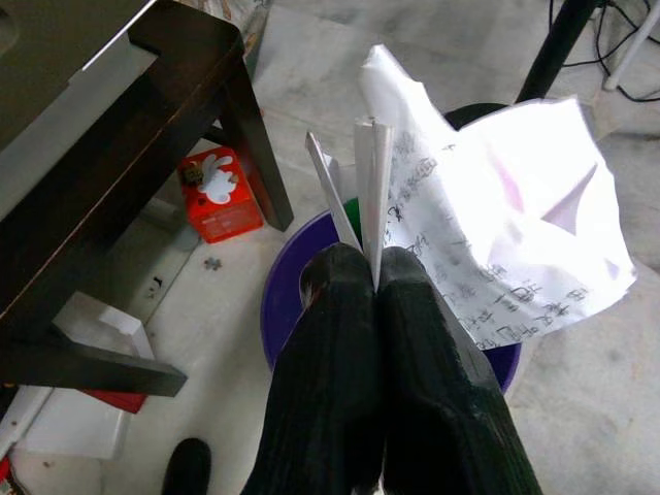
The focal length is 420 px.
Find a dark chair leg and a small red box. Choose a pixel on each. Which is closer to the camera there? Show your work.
Dark chair leg: at (243, 128), depth ≈ 51.9 cm
Small red box: at (221, 205), depth ≈ 71.6 cm
Comparison: 51.9 < 71.6
Answer: dark chair leg
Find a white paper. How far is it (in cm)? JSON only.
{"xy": [502, 203], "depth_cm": 11.6}
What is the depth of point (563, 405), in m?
0.68
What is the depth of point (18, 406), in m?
0.67
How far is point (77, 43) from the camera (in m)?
0.26
